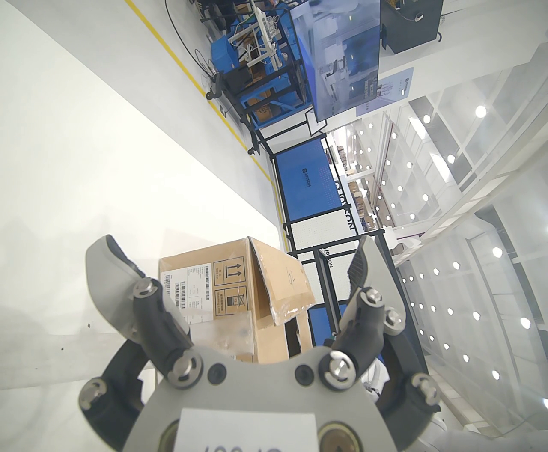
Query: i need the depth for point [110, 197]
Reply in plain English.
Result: Point [110, 197] lies at roughly 27.9 centimeters from the camera.
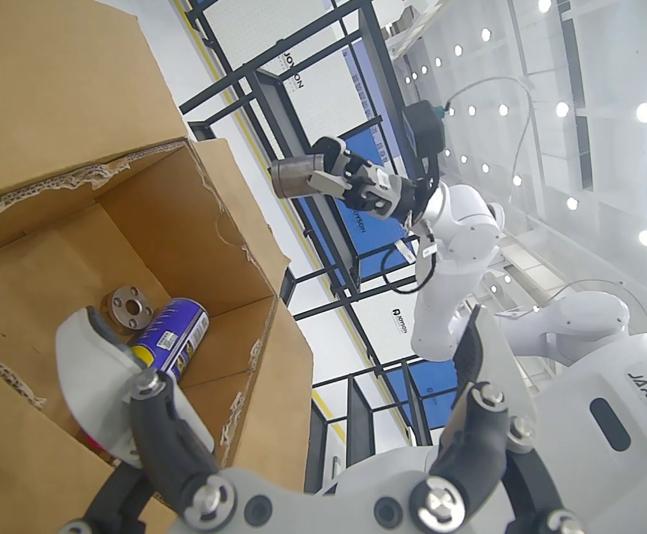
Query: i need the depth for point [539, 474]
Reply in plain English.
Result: Point [539, 474] lies at roughly 7.0 centimeters from the camera.
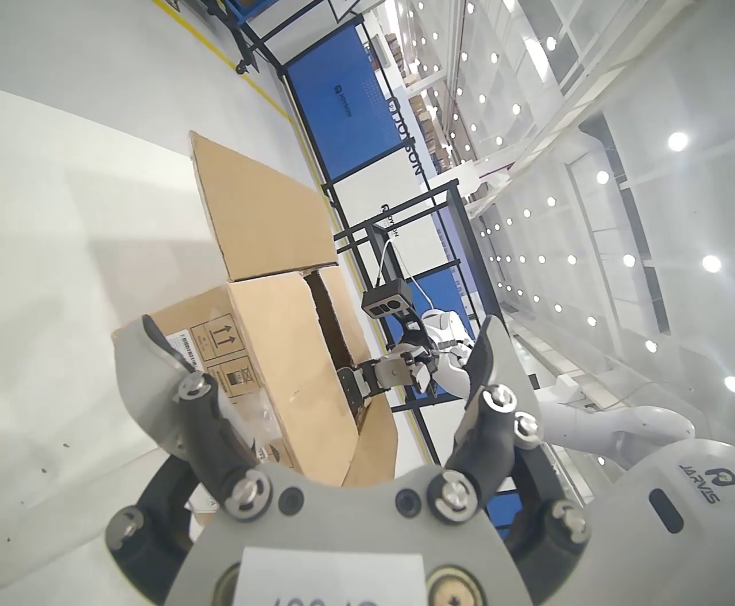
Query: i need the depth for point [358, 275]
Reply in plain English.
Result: Point [358, 275] lies at roughly 334.4 centimeters from the camera.
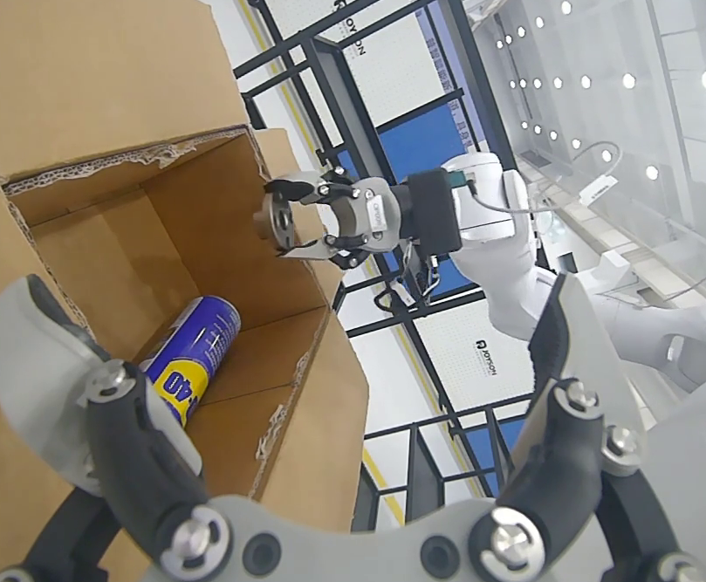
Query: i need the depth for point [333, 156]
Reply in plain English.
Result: Point [333, 156] lies at roughly 309.4 centimeters from the camera.
